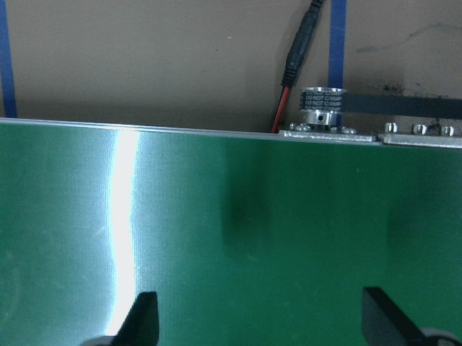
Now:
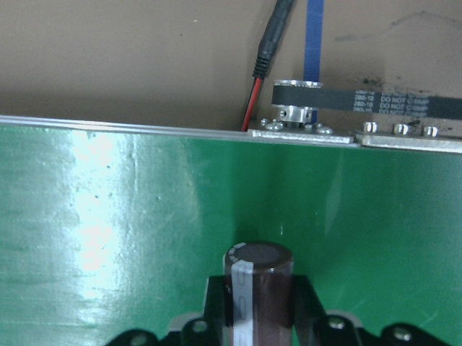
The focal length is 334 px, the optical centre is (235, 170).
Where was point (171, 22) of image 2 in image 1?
[208, 39]
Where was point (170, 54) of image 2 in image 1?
[206, 67]
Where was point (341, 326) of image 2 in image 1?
on the gripper
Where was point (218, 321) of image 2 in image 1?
on the gripper
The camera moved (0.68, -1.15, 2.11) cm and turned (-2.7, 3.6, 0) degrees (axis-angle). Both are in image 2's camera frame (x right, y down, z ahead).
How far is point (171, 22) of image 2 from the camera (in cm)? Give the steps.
Same point in image 1: (208, 39)
Lens distortion: small
Corrected for the turn = (208, 39) rotated by (2.7, -3.6, 0) degrees = (186, 19)
Shift in x = 186 - 171 = 15 px
Pixels from centre = 186 - 235 = -49 px
Depth = (focal length × move right - pixels from centre × move ahead) / shift = (334 × 0.68 - (-49) × 2.11) / 15 = (227.12 - (-103.39)) / 15 = 330.51 / 15 = 22.0 cm
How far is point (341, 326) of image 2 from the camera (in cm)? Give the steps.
Same point in image 1: it moves with the camera, so can't triangulate
Estimated depth ≈ 11.1 cm
